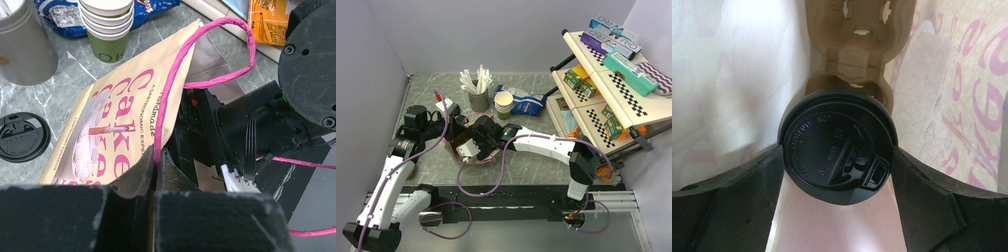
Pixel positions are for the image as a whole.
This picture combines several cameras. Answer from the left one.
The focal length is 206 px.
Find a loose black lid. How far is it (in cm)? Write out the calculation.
Position in the image: (21, 137)
Endpoints: (25, 112), (25, 161)
Size in pixels = 161 - 112 = 49 px
True size ≈ 8.5 cm
Depth = focal length × true size / size in pixels = 206 × 8.5 / 49 = 35.7 cm
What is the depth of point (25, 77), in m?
0.366
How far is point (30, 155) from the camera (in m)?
0.346
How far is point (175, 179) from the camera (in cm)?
8.7
